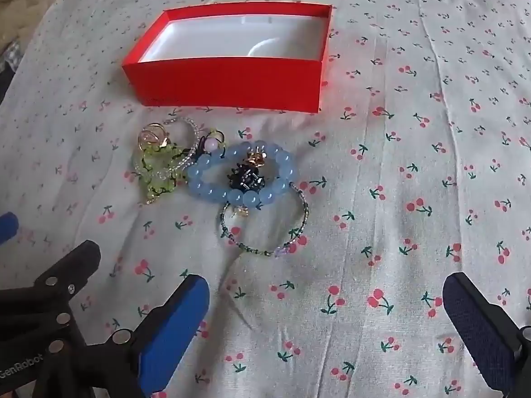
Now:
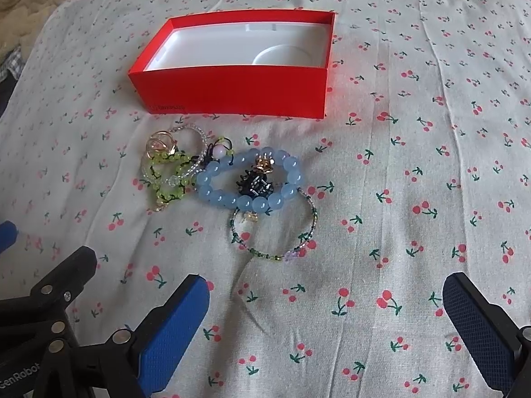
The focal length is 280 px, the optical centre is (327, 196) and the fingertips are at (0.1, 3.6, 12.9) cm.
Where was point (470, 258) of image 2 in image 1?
[465, 257]
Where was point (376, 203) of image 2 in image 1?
[369, 200]
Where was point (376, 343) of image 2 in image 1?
[366, 343]
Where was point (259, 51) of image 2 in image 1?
[254, 44]
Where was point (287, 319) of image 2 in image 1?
[275, 317]
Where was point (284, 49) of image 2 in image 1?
[279, 42]
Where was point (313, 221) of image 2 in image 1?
[304, 217]
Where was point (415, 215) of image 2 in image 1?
[409, 213]
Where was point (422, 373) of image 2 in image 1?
[413, 375]
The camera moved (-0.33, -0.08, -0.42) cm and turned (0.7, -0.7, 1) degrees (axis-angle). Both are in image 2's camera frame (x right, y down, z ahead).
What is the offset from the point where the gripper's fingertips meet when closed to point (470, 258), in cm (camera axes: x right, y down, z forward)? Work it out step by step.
In image 1: (465, 257)
Lens distortion: too large to triangulate
Depth by eye ≈ 18.2 cm
Right of the camera ≈ 10.5 cm
Down from the camera ≈ 4.5 cm
From the fingertips = (right, down, depth) - fingertips = (10.5, 4.5, 18.2) - (0.1, 3.6, 12.9) = (10.4, 0.9, 5.3) cm
Between the fingers? no
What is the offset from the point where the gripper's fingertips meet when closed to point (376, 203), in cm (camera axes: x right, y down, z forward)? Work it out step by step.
In image 1: (369, 200)
Lens distortion: small
With the camera's turn undone = (369, 200) rotated by (-0.7, 0.7, -1) degrees = (373, 203)
Disparity in x = 373 - 376 = -3 px, too small to triangulate
Depth by eye ≈ 19.7 cm
Right of the camera = (x - centre x) · depth / focal length = (376 - 327) · 19.7 / 280 = 3.4 cm
Down from the camera = (y - centre y) · depth / focal length = (203 - 196) · 19.7 / 280 = 0.5 cm
From the fingertips = (right, down, depth) - fingertips = (3.4, 0.5, 19.7) - (0.1, 3.6, 12.9) = (3.3, -3.1, 6.8) cm
Between the fingers? no
